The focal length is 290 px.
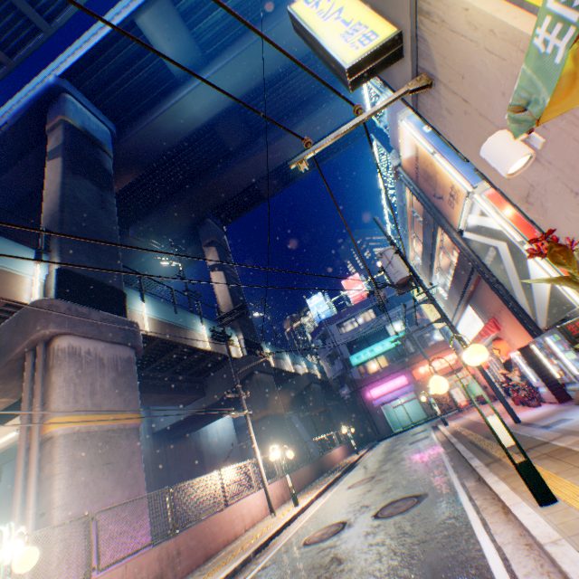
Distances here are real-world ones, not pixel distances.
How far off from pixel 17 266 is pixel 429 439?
2118 cm

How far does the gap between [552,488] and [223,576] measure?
702 cm

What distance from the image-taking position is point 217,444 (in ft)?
94.1

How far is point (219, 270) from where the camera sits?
26.8 meters

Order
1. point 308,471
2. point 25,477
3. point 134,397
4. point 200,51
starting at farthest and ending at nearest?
point 200,51 > point 308,471 > point 134,397 > point 25,477

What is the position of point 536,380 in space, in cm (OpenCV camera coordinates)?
(935, 345, 1098)

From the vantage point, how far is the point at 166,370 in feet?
63.3

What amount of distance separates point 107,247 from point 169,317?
5.02 metres

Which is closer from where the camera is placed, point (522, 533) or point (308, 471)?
point (522, 533)

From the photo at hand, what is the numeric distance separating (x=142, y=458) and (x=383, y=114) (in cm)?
3254

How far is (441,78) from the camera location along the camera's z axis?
3824 mm

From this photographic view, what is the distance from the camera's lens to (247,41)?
19000 mm

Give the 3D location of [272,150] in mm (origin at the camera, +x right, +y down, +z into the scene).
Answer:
(-1480, -12277, 25594)

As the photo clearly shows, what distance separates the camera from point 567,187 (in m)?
2.89

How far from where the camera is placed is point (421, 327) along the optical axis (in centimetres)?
1197

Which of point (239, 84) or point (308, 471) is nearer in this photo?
point (308, 471)

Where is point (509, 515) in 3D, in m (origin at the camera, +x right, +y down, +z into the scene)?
(3.38, 3.47, 4.45)

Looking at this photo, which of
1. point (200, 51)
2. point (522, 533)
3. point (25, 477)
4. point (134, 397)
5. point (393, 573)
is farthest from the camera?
point (200, 51)

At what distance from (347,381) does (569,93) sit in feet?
122

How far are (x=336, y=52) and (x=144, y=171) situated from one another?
23.1 m

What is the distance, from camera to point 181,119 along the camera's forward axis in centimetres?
2095

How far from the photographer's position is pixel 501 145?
293 centimetres

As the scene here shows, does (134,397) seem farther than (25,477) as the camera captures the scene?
Yes
